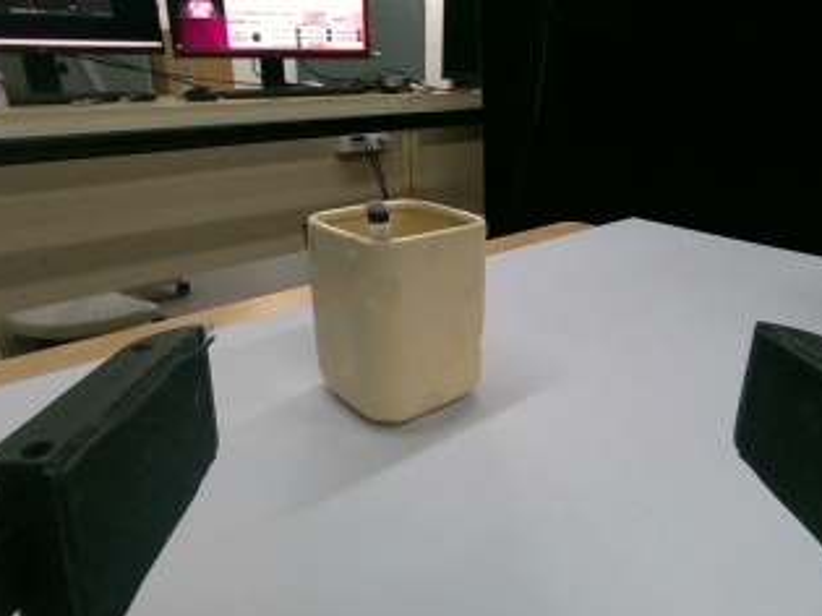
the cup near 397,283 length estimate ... 14 cm
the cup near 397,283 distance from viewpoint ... 28 cm
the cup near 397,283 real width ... 10 cm
